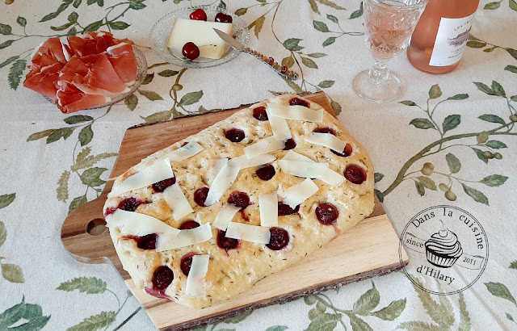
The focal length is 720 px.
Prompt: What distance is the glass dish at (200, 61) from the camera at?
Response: 95.2 centimetres.

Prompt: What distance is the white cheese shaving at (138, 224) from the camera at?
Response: 72.2 centimetres.

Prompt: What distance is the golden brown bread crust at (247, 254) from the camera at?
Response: 70.7 centimetres.

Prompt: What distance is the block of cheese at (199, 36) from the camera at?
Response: 96.0 centimetres.

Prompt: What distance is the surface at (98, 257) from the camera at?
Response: 74.8 centimetres.

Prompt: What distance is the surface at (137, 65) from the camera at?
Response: 94.7 centimetres.

